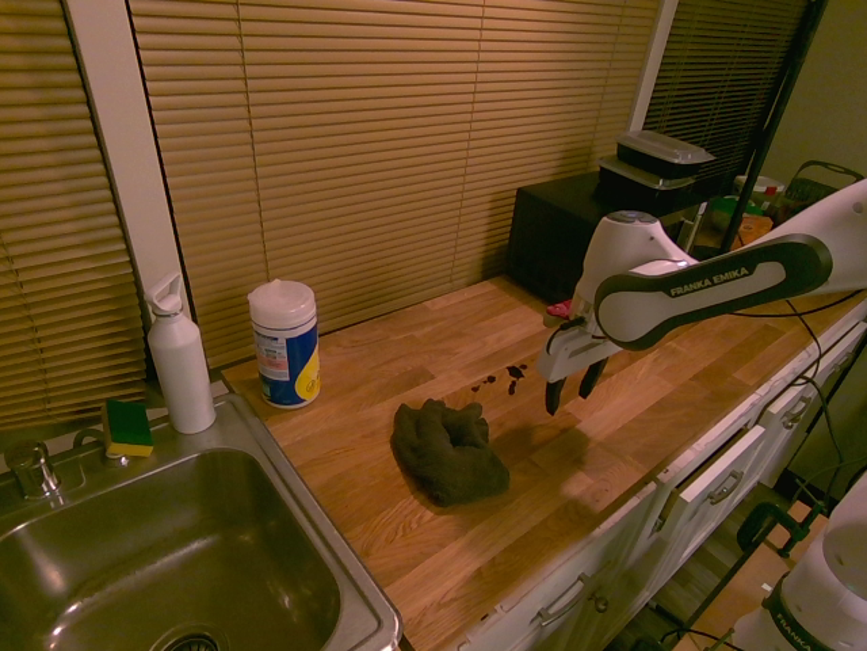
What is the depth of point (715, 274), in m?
0.576
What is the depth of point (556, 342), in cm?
78.9
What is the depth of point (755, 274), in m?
0.552
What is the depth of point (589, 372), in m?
0.927
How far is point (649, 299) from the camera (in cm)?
62.7
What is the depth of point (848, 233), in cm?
51.3
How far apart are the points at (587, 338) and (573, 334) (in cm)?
2.6
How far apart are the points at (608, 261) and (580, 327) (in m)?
0.116
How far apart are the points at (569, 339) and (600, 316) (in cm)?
11.7
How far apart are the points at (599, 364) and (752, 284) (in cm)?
36.8
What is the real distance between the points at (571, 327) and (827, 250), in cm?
33.3
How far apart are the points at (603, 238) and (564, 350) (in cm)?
16.9
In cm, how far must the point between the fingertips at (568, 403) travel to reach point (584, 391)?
4.1
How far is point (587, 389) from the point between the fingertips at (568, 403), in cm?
4.3
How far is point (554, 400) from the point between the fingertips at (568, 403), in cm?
6.4
